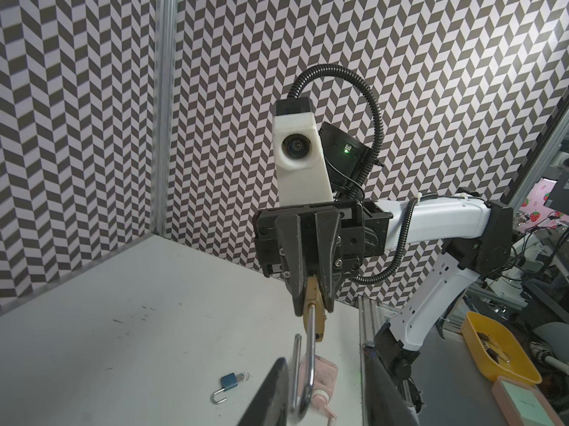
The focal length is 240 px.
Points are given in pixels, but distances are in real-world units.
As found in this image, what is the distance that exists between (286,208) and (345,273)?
0.079 metres

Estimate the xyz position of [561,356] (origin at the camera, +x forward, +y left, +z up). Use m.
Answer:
(0.739, -1.106, -0.535)

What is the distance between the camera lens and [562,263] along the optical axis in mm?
468

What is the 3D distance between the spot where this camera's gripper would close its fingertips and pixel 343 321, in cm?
64.1

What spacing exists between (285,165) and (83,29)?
1.879 feet

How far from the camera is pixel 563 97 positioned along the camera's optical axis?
507mm

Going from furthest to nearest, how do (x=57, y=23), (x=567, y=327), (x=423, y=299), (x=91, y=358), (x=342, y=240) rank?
(x=567, y=327) → (x=57, y=23) → (x=91, y=358) → (x=423, y=299) → (x=342, y=240)

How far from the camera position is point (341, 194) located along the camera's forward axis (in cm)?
25.1

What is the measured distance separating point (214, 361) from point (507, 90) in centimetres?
90.0

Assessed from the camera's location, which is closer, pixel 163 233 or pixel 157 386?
pixel 157 386

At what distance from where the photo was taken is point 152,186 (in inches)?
31.88

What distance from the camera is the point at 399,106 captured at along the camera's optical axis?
0.609m

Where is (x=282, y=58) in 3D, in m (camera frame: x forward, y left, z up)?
(0.650, -0.004, 0.367)

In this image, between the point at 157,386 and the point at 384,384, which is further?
the point at 157,386

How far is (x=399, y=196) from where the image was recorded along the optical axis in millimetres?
670

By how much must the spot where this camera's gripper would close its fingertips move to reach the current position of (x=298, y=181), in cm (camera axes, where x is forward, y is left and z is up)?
(11.5, 0.1, 8.2)

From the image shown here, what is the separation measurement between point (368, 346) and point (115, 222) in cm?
74.1

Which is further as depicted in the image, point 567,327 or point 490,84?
point 567,327

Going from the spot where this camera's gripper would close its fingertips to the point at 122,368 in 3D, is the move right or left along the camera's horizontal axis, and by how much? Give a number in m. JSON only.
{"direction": "left", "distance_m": 0.294}

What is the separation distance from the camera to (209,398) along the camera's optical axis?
1.399 ft

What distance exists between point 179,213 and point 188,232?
0.065 meters

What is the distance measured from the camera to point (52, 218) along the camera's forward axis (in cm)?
57.6

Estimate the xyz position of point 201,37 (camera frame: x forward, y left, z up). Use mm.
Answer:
(684, 198, 411)

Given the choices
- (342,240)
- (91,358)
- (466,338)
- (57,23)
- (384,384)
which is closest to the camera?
(384,384)

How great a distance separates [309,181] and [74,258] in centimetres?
67.9

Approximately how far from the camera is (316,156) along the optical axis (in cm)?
18.4

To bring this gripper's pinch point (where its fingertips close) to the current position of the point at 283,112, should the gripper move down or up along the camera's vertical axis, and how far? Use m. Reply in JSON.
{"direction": "up", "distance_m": 0.126}
